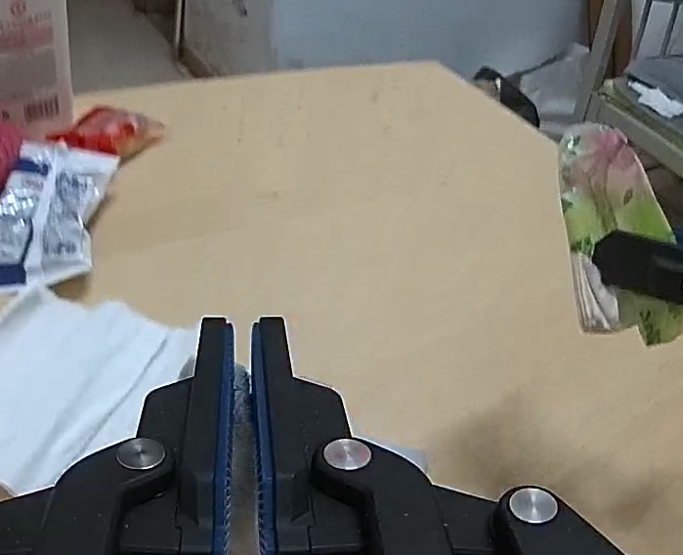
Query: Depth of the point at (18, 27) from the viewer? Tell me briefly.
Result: Approximately 0.343 metres.
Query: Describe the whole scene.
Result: A black gripper with blue-lined jaws reaches over a pale wooden table. Shiny packets and a white cloth or tissue lie on the left, while a green and pink floral-patterned packet is at the right beside another dark gripper-like part. Behind the table are a pale wall and a chair with things piled on it.
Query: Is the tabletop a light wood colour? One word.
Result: Yes
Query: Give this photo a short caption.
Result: Robot gripper over a cluttered table
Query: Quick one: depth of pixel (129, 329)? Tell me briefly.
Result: It's about 0.285 metres away.
